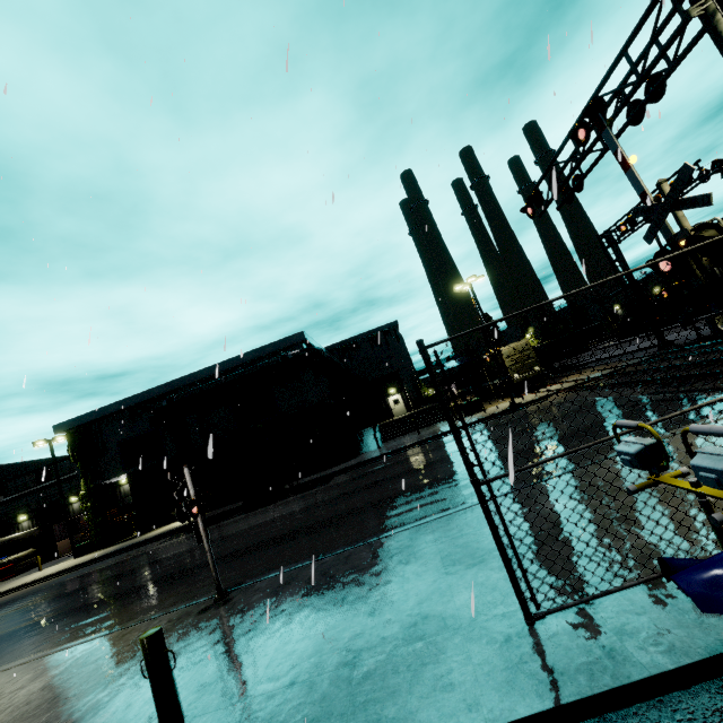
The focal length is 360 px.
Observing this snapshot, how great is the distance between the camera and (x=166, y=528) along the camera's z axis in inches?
1052

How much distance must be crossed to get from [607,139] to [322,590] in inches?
471

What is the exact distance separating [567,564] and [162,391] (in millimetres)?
30777

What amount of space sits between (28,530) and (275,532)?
41891 millimetres

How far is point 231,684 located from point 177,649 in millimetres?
2221

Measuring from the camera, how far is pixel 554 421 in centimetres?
1488

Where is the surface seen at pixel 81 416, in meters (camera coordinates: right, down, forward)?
(-22.70, 4.45, 29.34)

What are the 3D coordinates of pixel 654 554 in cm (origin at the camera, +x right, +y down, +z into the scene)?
(326, 214, 402)

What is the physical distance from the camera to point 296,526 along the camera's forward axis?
13.0 m

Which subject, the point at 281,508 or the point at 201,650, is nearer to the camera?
the point at 201,650

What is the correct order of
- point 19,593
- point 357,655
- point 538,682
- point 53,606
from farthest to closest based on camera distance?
point 19,593 → point 53,606 → point 357,655 → point 538,682

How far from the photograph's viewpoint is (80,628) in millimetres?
10180

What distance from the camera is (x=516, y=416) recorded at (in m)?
20.3

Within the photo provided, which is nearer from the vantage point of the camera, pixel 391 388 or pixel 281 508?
pixel 281 508

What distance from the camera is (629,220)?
21812mm

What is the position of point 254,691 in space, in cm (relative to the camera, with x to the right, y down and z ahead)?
(-123, 381, 417)

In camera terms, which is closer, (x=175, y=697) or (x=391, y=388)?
(x=175, y=697)

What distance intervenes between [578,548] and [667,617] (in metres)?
1.55

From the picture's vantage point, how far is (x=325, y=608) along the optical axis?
5539 mm

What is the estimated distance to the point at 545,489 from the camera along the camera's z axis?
7094 millimetres

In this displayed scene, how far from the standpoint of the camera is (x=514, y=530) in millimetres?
5832

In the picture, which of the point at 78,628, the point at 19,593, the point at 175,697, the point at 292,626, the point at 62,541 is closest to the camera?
the point at 175,697

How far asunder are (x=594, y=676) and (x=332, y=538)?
799cm
